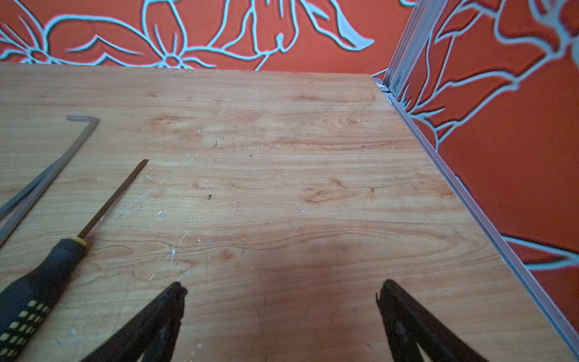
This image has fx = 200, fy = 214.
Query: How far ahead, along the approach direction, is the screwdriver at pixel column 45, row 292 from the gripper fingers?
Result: About 2.9 cm
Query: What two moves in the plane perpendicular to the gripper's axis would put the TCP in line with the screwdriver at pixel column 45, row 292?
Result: Left 16.0 cm / down 4.1 cm
